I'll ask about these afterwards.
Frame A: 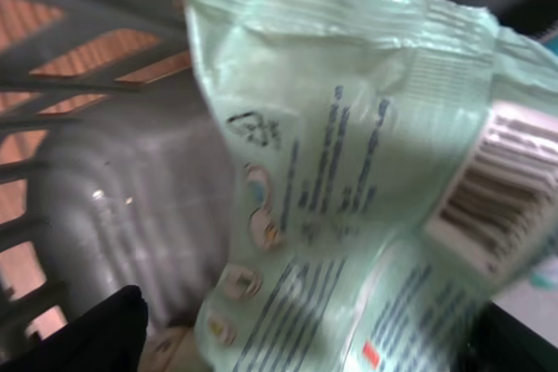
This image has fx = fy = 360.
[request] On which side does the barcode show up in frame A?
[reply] right
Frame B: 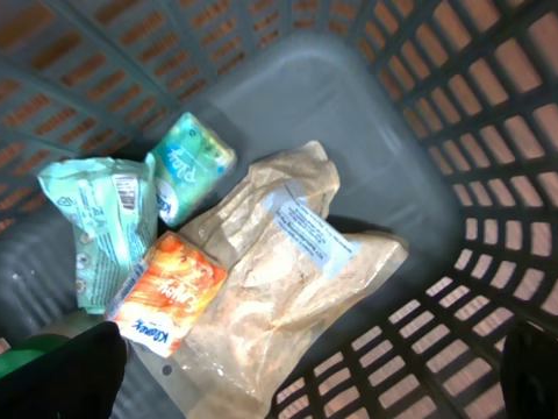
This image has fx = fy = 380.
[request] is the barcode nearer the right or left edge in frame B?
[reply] left
